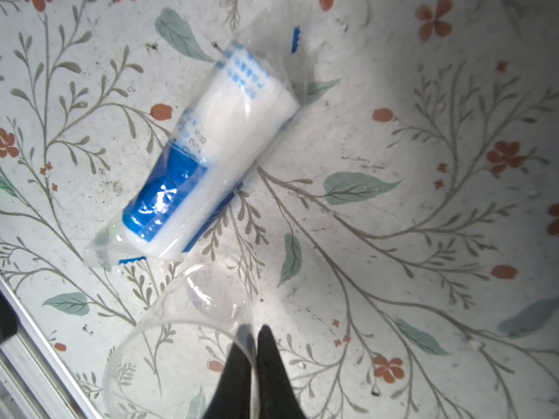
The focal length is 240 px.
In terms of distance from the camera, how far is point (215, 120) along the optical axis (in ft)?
0.260

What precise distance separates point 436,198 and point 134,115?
14.5cm

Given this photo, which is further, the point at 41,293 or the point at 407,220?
the point at 41,293

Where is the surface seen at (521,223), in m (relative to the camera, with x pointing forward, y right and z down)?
(0.109, 0.099, 0.005)

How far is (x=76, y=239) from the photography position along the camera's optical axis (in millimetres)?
124

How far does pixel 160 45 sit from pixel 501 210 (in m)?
0.163

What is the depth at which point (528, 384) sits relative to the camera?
12.3cm

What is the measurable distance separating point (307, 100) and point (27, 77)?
14.5 cm

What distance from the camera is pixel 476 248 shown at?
0.112 meters

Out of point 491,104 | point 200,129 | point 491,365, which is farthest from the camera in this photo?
point 491,365

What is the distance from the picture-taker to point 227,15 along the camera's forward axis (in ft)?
0.323

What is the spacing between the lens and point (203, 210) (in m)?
0.089

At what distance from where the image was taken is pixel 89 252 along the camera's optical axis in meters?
0.125

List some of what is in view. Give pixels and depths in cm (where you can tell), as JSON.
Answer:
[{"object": "clear glass beaker", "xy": [186, 326]}, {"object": "blue-and-white plastic packet", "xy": [208, 155], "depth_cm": 8.2}]

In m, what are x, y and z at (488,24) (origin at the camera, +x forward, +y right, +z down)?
(0.096, 0.077, -0.065)

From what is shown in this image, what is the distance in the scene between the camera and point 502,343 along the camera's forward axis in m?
0.120

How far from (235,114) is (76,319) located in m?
0.157

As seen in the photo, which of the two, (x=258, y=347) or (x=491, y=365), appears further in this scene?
(x=491, y=365)
